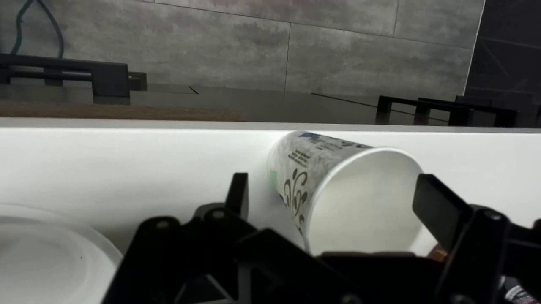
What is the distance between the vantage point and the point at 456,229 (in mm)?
125

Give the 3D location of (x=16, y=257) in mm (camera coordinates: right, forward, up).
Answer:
(-192, 233, -79)

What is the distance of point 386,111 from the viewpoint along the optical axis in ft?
2.168

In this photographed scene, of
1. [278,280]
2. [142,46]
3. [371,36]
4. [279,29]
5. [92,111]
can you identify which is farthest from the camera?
[371,36]

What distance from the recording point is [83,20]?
0.927 m

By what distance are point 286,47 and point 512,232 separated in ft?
3.710

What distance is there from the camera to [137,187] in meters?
0.251

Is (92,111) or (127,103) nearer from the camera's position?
(92,111)

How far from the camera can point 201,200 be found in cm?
27.3

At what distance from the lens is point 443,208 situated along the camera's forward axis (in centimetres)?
13.2

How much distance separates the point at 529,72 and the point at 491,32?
299 millimetres

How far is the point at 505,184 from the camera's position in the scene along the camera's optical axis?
39.6cm

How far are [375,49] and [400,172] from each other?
1.226m

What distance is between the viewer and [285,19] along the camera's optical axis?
112.9 cm

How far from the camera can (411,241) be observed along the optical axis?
21.4cm

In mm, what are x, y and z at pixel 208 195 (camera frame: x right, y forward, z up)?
(-57, 274, -37)

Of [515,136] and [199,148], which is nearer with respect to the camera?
[199,148]

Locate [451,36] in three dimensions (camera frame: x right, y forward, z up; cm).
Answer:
(80.2, 139.7, 52.8)

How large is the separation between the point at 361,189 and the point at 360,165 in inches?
0.82

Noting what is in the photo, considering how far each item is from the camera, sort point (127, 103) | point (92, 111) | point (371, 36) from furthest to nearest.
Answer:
point (371, 36) > point (127, 103) > point (92, 111)

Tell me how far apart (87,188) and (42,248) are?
0.058 m

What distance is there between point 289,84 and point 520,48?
3.745ft
